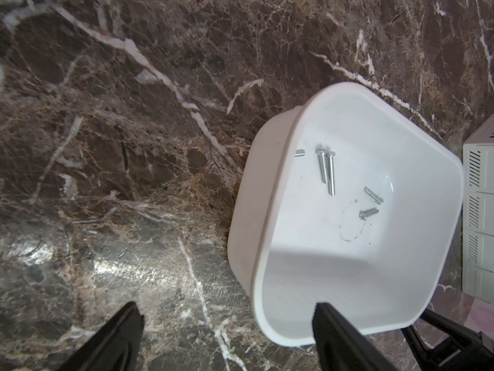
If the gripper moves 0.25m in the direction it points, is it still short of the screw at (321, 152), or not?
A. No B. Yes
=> A
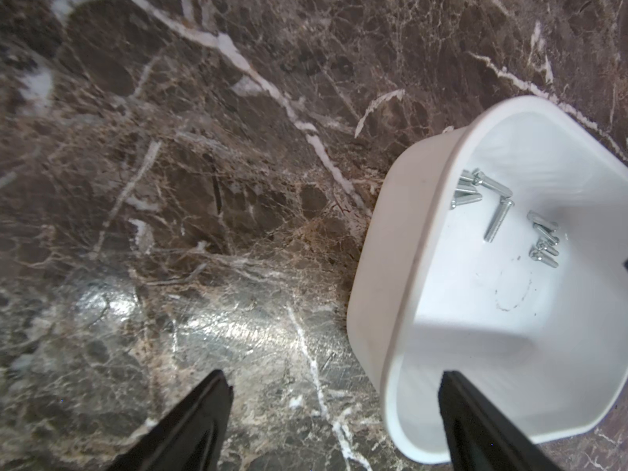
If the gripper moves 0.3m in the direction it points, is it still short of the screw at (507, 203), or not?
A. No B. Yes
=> A
